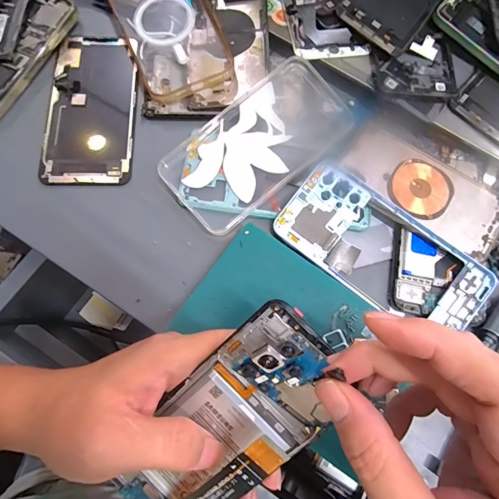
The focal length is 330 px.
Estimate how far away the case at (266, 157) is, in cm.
27.5
